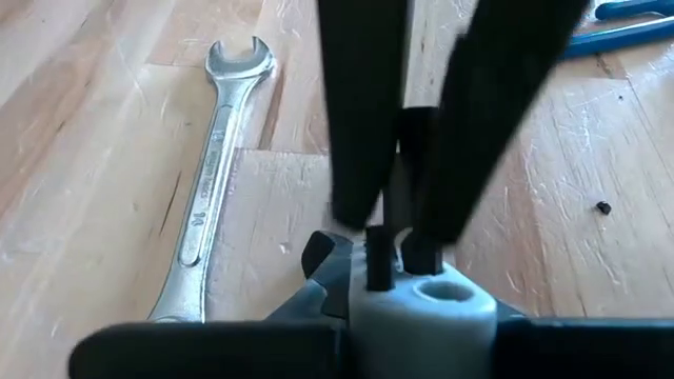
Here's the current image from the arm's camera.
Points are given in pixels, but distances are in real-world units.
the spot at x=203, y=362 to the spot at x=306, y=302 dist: 1 in.
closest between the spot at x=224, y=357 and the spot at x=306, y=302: The spot at x=224, y=357.
